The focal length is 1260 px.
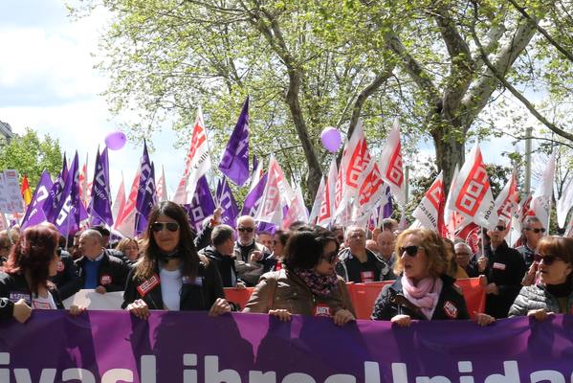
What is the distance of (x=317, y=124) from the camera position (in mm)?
39048

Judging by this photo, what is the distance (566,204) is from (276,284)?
34.0 ft

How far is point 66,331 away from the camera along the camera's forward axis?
646cm

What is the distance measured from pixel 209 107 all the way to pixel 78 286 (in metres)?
27.3

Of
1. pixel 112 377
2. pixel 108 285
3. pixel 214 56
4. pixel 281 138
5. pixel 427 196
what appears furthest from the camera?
pixel 281 138

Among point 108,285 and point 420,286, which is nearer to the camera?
point 420,286

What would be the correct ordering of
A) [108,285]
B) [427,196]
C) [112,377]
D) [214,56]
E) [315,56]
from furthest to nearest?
[214,56] > [315,56] > [427,196] > [108,285] > [112,377]

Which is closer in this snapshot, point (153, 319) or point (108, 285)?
point (153, 319)

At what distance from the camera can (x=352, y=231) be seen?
43.9 ft

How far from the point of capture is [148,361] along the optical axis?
21.2 feet

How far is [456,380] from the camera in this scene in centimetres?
659

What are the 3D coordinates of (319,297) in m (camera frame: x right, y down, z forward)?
(0.19, 0.59, 6.99)

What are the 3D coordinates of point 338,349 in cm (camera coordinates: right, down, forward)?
(27, 83, 660)

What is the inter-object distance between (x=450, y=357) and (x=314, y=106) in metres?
31.5

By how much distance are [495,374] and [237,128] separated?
13.4 metres

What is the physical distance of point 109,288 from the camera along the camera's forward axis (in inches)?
453

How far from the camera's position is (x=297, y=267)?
22.9 feet

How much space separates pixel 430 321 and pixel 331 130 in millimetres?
17377

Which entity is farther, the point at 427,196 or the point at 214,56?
the point at 214,56

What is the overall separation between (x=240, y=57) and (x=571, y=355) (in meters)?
31.4

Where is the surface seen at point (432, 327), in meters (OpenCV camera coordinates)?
(0.78, 0.73, 6.70)

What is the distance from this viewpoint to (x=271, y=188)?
70.7ft

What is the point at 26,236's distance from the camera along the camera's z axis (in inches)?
269
